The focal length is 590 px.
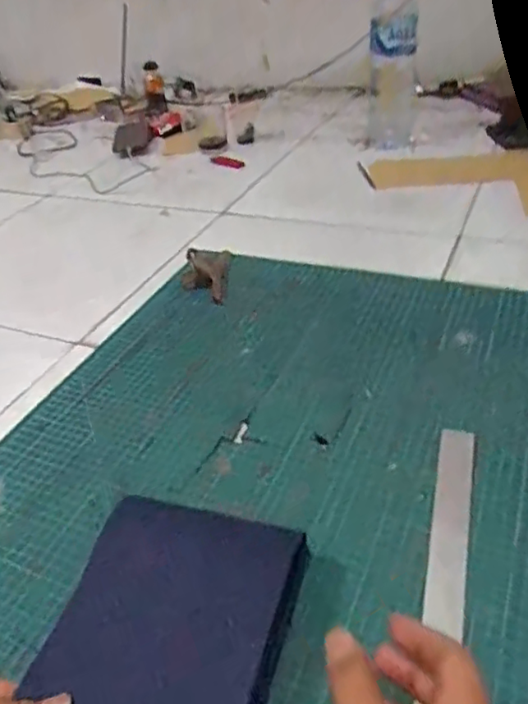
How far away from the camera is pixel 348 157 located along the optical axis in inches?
45.68

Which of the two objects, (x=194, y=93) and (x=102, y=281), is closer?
(x=102, y=281)

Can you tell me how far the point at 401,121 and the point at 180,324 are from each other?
0.736 m

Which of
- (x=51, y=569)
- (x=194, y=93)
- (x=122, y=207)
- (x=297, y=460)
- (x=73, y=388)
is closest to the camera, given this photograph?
(x=51, y=569)

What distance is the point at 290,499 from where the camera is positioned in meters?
0.523

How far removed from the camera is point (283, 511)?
0.513 meters

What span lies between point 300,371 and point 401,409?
0.125 m

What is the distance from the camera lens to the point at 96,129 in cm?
146.1

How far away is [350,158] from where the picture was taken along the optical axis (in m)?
1.160

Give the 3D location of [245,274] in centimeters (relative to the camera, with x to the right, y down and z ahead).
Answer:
(-2.6, -11.0, 84.1)

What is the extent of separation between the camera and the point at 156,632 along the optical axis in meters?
0.427

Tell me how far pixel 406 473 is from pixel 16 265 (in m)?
0.950

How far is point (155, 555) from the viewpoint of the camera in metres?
0.461

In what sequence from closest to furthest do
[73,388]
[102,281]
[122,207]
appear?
[73,388], [122,207], [102,281]

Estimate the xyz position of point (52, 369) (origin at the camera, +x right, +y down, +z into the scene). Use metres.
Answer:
(-0.255, 0.021, 0.709)

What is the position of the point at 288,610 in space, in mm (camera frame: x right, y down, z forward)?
(18, 187, 432)

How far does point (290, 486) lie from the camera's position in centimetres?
53.5

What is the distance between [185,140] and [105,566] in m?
1.091

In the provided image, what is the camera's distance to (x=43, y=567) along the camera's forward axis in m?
0.493

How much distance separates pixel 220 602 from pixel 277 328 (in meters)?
0.365

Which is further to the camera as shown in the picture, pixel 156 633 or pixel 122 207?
pixel 122 207

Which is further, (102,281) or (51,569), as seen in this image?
(102,281)

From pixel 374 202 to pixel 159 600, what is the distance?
76.4 centimetres
